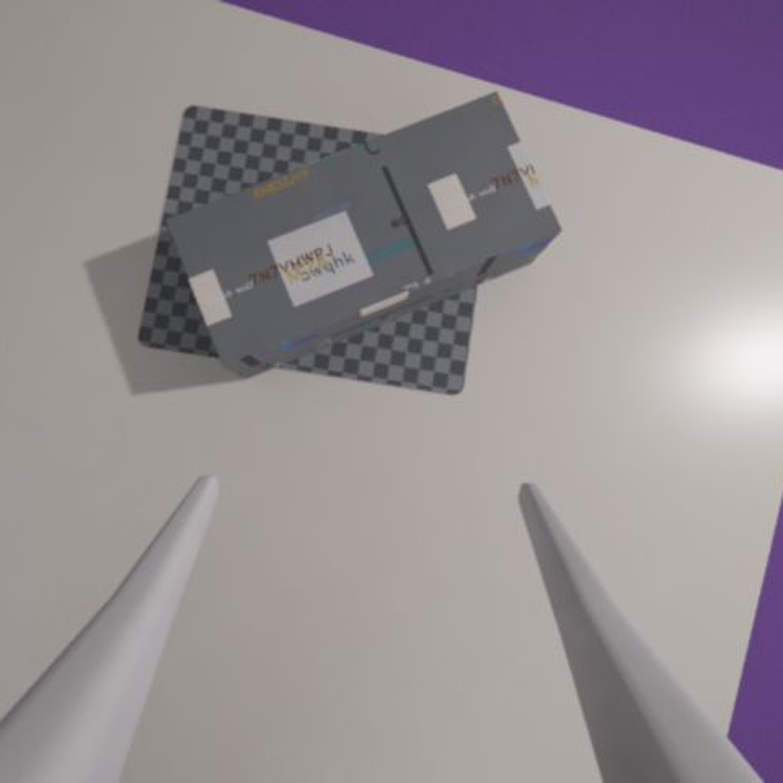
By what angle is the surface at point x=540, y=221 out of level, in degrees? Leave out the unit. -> 0
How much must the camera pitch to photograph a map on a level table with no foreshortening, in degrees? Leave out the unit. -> 6
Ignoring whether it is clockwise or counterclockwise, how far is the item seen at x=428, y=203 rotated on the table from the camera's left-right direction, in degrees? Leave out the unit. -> 23
